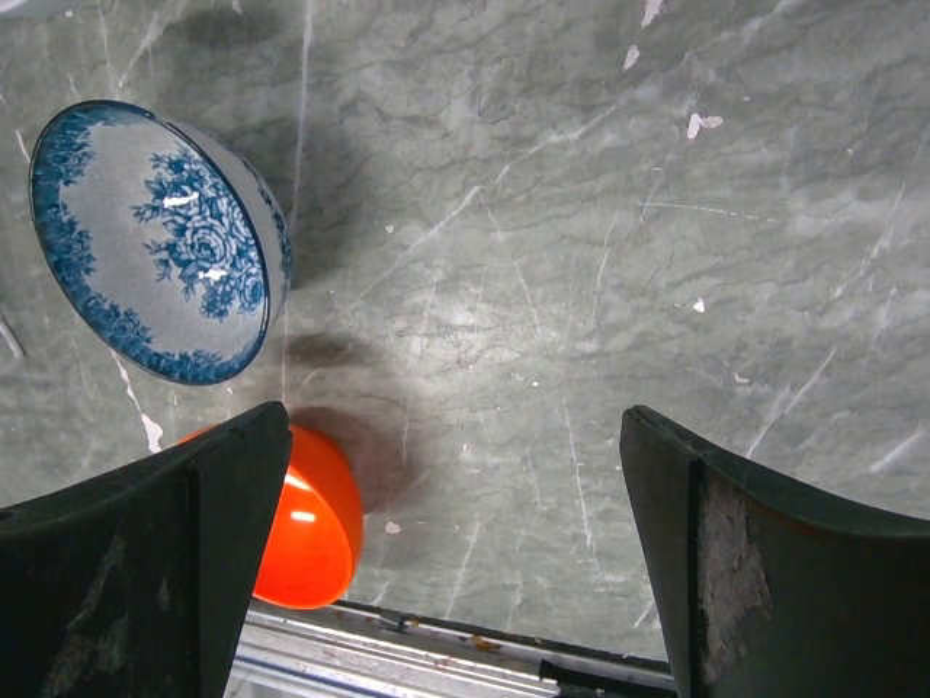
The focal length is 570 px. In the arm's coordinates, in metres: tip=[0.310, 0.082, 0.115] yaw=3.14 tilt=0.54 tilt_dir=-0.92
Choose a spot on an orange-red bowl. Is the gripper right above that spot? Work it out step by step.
Orange-red bowl: pixel (307, 515)
Going straight down, the gripper lands at: (556, 278)
Gap right in the image ≈ -0.133 m
Gap up in the image ≈ -0.155 m
Image right, in the arm's axes = (cos(yaw), sin(yaw)) = (cos(3.14), sin(3.14)) = (-1.000, 0.002)
Image up, in the arm's axes = (-sin(yaw), cos(yaw)) = (-0.002, -1.000)
Move = gap right × image right + gap up × image up = -0.133 × (-1.000, 0.002) + (-0.155) × (-0.002, -1.000) = (0.133, 0.155) m
Goal = tip + move = (0.310, 0.082) + (0.133, 0.155) = (0.443, 0.237) m
Length of the move = √(0.133² + 0.155²) = 0.204 m
Lined up (within 0.02 m)? 0.204 ≥ 0.02, so no
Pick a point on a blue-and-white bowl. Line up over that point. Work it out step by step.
Blue-and-white bowl: pixel (153, 240)
Going straight down, the gripper lands at: (556, 278)
Gap right in the image ≈ -0.195 m
Gap up in the image ≈ 0.003 m
Image right, in the arm's axes = (cos(yaw), sin(yaw)) = (cos(3.14), sin(3.14)) = (-1.000, 0.002)
Image up, in the arm's axes = (-sin(yaw), cos(yaw)) = (-0.002, -1.000)
Move = gap right × image right + gap up × image up = -0.195 × (-1.000, 0.002) + 0.003 × (-0.002, -1.000) = (0.195, -0.003) m
Goal = tip + move = (0.310, 0.082) + (0.195, -0.003) = (0.505, 0.079) m
Length of the move = √(0.195² + (-0.003)²) = 0.195 m
Already lined up (within 0.02 m)? 0.195 ≥ 0.02, so no
